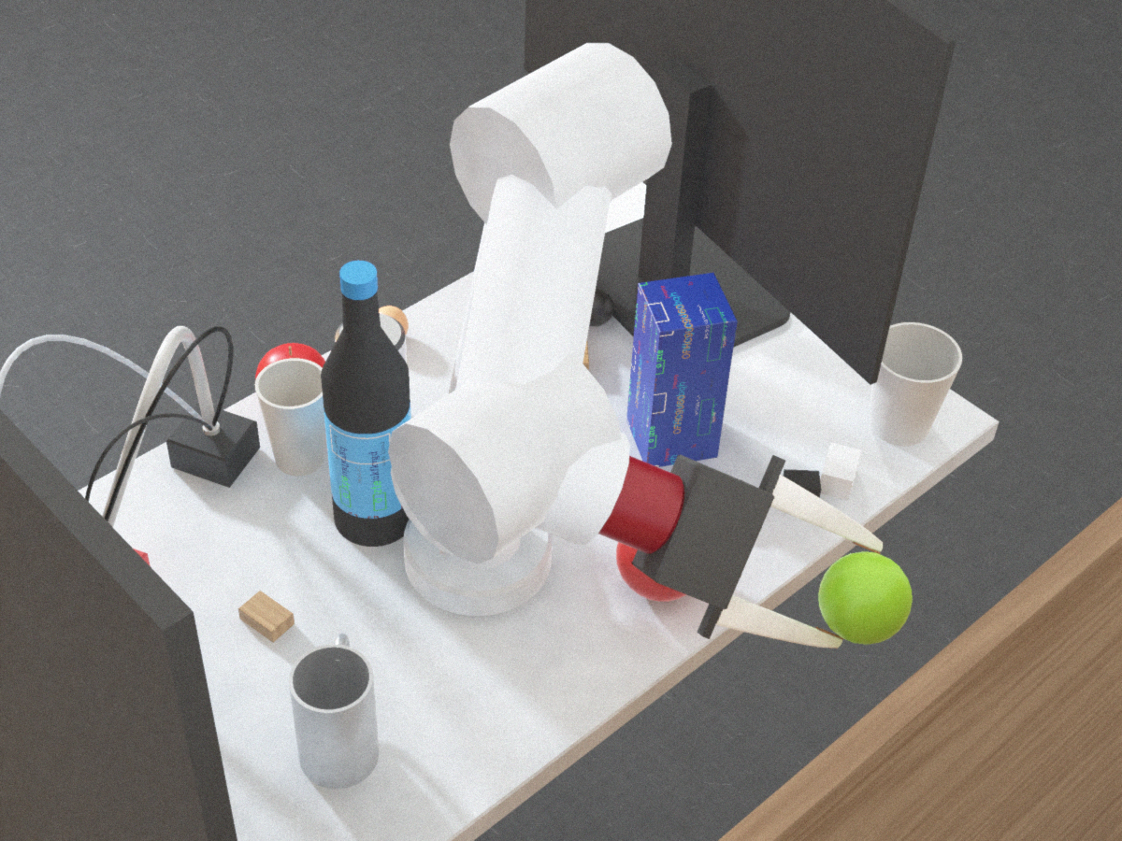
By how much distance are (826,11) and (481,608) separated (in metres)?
0.597

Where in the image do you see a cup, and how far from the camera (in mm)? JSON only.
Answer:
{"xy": [294, 424], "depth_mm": 1576}

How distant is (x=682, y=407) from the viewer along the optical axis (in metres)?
1.608

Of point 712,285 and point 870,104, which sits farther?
point 712,285

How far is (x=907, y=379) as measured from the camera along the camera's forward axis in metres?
1.615

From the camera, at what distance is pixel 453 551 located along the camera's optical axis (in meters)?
1.105

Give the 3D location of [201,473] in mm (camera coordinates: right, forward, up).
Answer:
(-343, 1623, -50)

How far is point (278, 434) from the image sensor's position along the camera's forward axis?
5.226ft

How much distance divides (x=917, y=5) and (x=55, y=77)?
1.765 meters

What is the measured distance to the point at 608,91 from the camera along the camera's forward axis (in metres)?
1.132

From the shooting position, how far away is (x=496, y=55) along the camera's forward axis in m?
3.400

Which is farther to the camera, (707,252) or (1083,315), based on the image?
(1083,315)

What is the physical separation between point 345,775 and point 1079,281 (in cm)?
199.0

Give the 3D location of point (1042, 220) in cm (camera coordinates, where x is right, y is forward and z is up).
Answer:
(87.1, 308.6, 36.2)

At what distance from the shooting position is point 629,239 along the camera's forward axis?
189.0 centimetres

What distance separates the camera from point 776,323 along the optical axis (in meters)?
1.802

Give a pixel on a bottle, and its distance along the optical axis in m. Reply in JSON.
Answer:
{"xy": [364, 415], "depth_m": 1.455}

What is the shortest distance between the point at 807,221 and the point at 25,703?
0.805 meters

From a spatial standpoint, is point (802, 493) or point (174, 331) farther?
point (174, 331)
